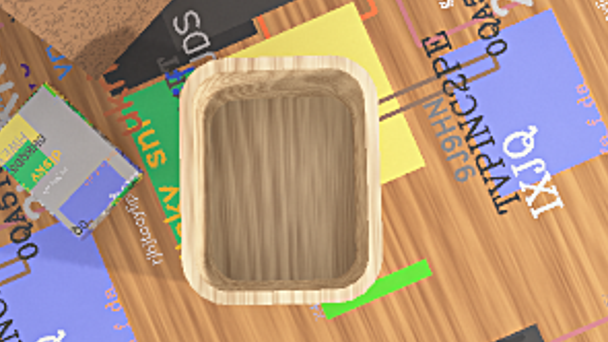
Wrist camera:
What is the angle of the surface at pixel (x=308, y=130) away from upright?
Roughly 90 deg.

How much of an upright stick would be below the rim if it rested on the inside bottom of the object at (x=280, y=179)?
Roughly 46 millimeters.

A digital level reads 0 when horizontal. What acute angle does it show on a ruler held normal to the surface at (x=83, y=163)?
Roughly 90 deg.

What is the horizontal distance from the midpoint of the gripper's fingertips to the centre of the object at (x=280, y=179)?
Roughly 50 millimeters.

